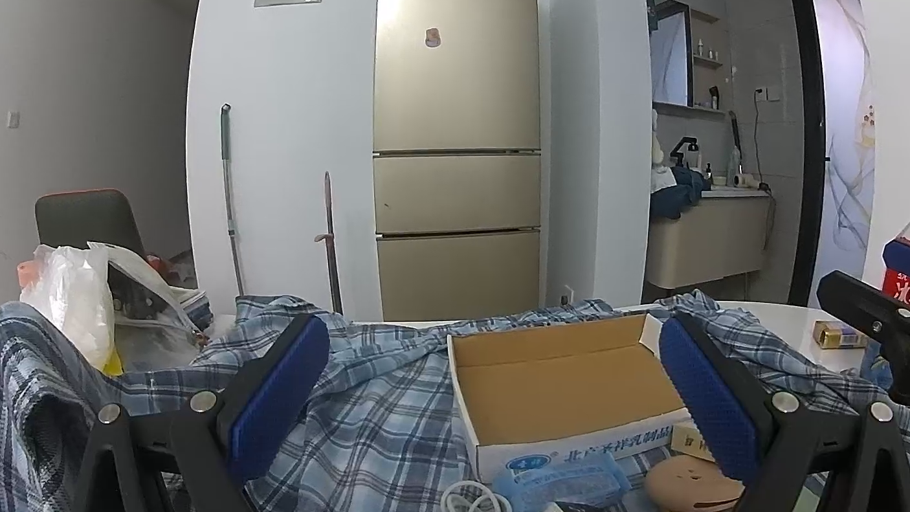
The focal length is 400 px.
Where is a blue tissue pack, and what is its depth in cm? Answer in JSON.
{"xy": [594, 481], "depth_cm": 20.4}
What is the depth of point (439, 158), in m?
1.19
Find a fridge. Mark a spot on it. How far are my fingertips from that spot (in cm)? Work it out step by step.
Where the fingertips would meet: pixel (495, 304), depth ≈ 13.1 cm
Fridge: pixel (457, 177), depth ≈ 120.6 cm
Forward = object depth - fingertip depth = 120.6 - 13.1 = 107.5 cm
Right of the fingertips ≈ -11.5 cm
Down from the fingertips ≈ -10.6 cm
Distance = sqrt(forward^2 + right^2 + down^2) = sqrt(107.5^2 + (-11.5)^2 + (-10.6)^2) = 108.6 cm
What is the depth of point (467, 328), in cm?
48.6
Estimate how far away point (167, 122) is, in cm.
246.6
